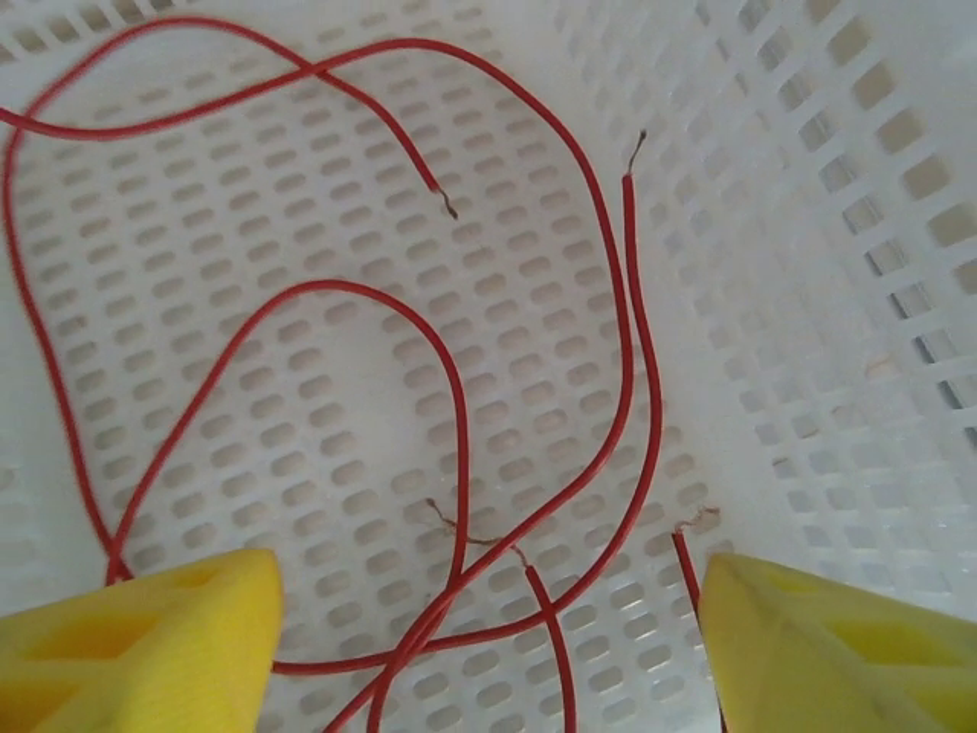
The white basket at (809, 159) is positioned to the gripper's right.
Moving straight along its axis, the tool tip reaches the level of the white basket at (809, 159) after 74 millimetres.
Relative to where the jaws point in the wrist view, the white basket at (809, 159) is 54 millimetres up.
